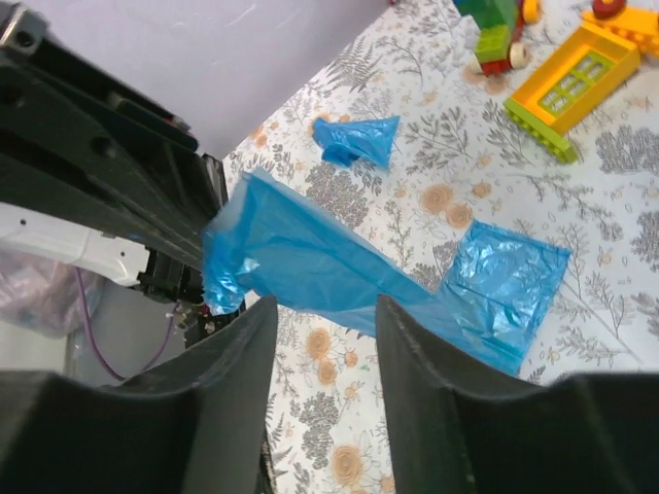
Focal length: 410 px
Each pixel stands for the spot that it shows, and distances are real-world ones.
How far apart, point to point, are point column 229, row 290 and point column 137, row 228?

~4.8 cm

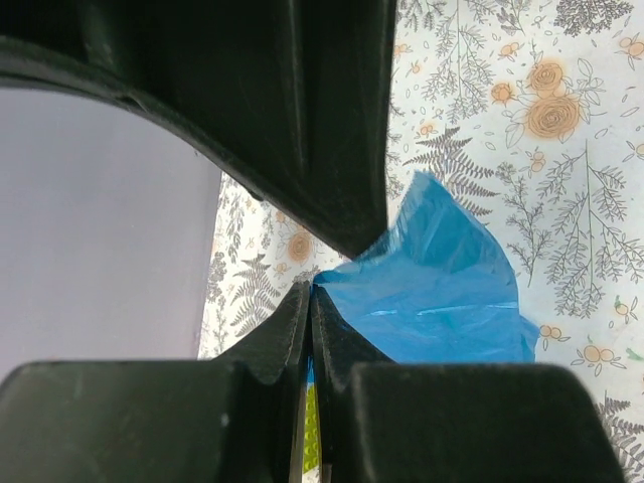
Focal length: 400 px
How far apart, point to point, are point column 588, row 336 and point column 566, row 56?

~25.5 cm

